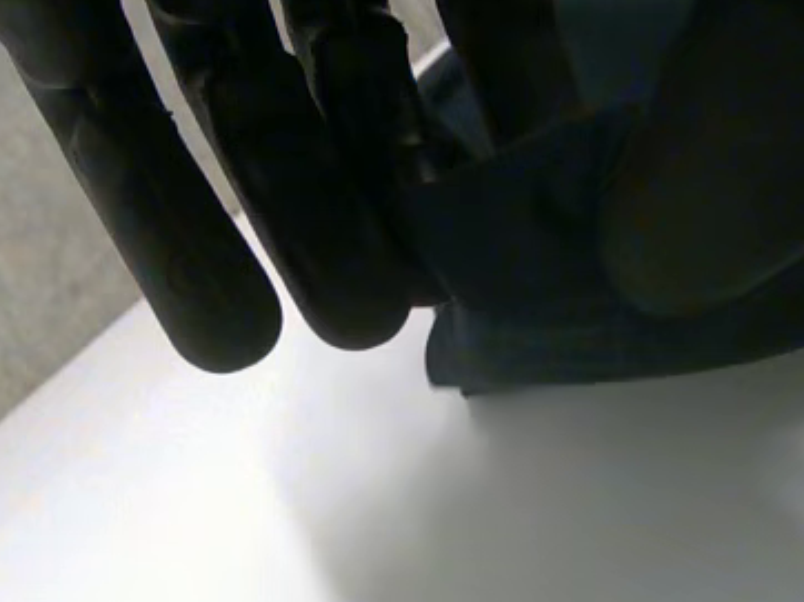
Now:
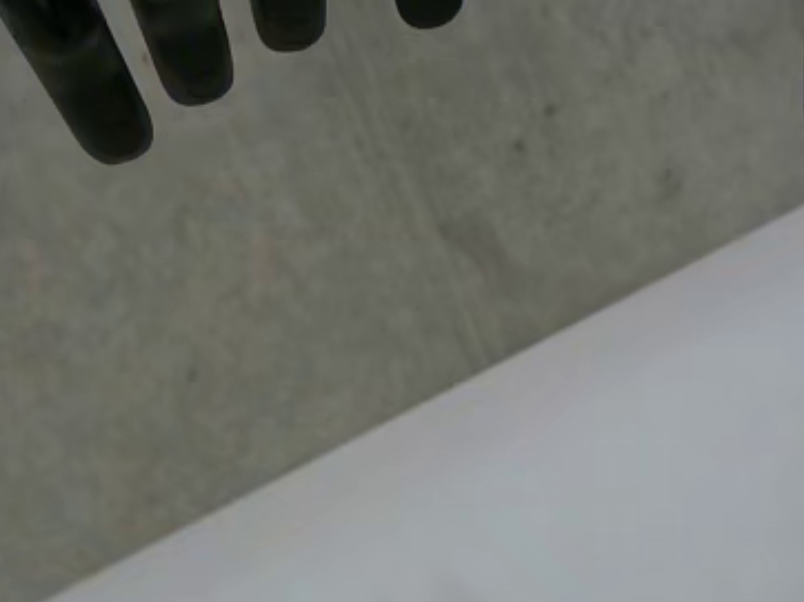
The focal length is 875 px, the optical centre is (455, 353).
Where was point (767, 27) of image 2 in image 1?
out of view
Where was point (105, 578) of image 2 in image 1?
[48, 392]
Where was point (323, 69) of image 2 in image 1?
out of view
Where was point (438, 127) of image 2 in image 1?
out of view
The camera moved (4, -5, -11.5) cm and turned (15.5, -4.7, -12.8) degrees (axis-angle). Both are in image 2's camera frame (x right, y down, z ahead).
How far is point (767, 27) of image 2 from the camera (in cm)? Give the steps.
Match in image 1: out of view, so can't triangulate
Depth ≈ 75.7 cm
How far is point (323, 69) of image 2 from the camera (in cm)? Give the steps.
Match in image 1: out of view, so can't triangulate
Depth ≈ 65.0 cm
